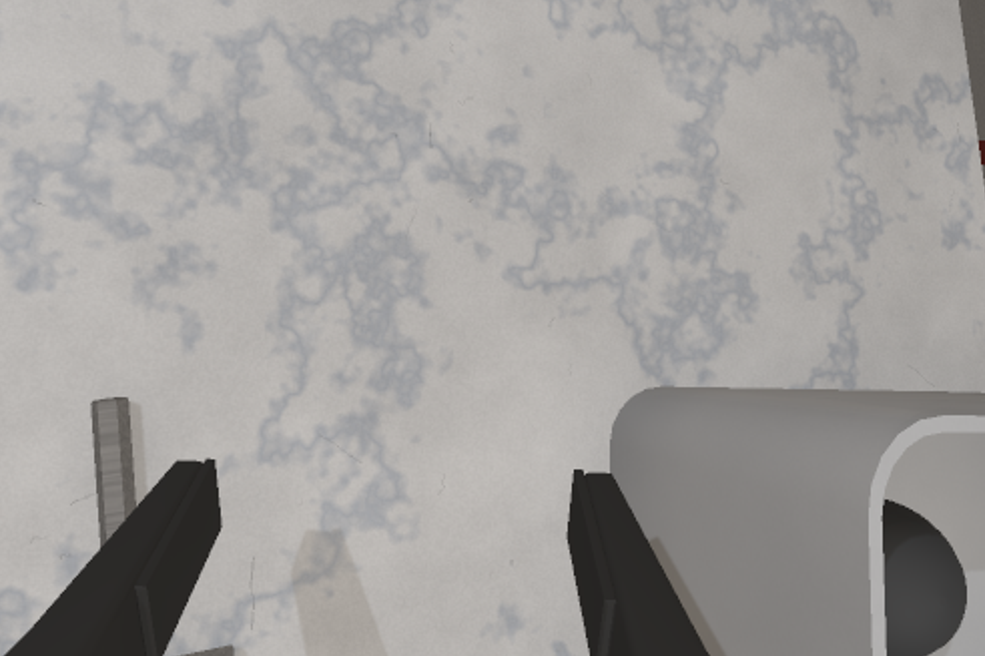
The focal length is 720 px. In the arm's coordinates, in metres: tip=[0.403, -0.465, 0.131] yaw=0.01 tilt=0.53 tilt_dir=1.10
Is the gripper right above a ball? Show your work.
Ball: pixel (919, 584)
Where the gripper would land: (361, 461)
Error right in the picture ~ 0.127 m
Error up in the picture ~ -0.023 m
Picture right, in the arm's axes = (cos(yaw), sin(yaw)) = (cos(0.01), sin(0.01)) = (1.000, 0.010)
Picture up, in the arm's axes = (-sin(yaw), cos(yaw)) = (-0.010, 1.000)
Move = error right * picture right + error up * picture up = 0.127 * (1.000, 0.010) + (-0.023) * (-0.010, 1.000) = (0.127, -0.022) m
Goal = tip + move = (0.403, -0.465) + (0.127, -0.022) = (0.530, -0.487) m
Length of the move = sqrt(0.127**2 + (-0.022)**2) = 0.129 m
Lined up (within 0.02 m)? 0.129 >= 0.02, so no
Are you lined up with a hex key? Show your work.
Hex key: pixel (111, 512)
Where the gripper would land: (361, 461)
Error right in the picture ~ -0.055 m
Error up in the picture ~ -0.009 m
Picture right, in the arm's axes = (cos(yaw), sin(yaw)) = (cos(0.01), sin(0.01)) = (1.000, 0.010)
Picture up, in the arm's axes = (-sin(yaw), cos(yaw)) = (-0.010, 1.000)
Move = error right * picture right + error up * picture up = -0.055 * (1.000, 0.010) + (-0.009) * (-0.010, 1.000) = (-0.055, -0.010) m
Goal = tip + move = (0.403, -0.465) + (-0.055, -0.010) = (0.348, -0.475) m
Length of the move = sqrt((-0.055)**2 + (-0.010)**2) = 0.056 m
Lined up (within 0.02 m)? 0.056 >= 0.02, so no
